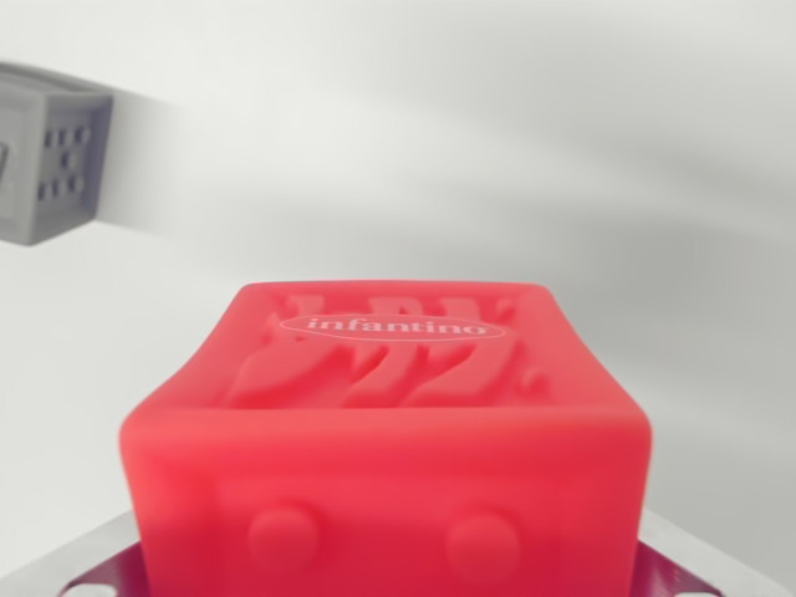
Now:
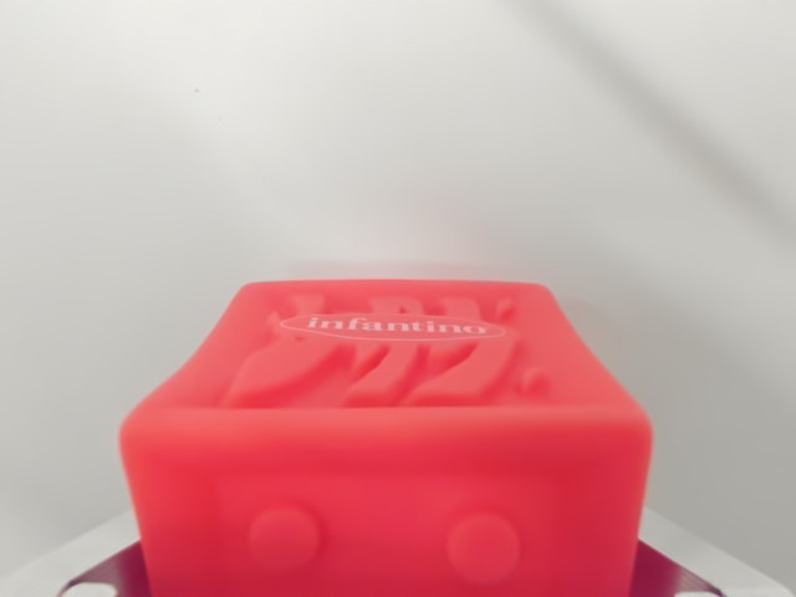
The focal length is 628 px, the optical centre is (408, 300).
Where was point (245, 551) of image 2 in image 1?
moved
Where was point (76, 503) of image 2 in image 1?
[746, 477]
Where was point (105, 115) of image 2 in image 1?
[736, 314]
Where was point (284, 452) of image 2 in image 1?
moved
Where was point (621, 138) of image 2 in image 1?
out of view
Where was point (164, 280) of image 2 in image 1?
[770, 369]
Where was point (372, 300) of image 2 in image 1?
moved
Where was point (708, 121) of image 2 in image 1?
out of view
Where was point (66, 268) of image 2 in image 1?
[728, 379]
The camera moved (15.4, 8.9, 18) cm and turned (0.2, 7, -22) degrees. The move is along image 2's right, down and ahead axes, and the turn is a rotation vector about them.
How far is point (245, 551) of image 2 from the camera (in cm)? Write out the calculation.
In image 1: it moved, so can't triangulate
Depth by eye ≈ 7.1 cm
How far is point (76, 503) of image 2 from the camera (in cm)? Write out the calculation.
In image 1: (746, 477)
Lens distortion: small
Corrected for the turn = (746, 477) rotated by (-0.2, -7, 22) degrees = (570, 565)
Shift in x = 570 − 76 = 494 px
Pixels from centre = 570 − 408 = 162 px
Depth = (focal length × move right − pixels from centre × move ahead) ÷ shift = (628 × 15.4 − 162 × 18) ÷ 494 = (9671.2 − 2916) ÷ 494 = 6755.2 ÷ 494 = 13.7 cm
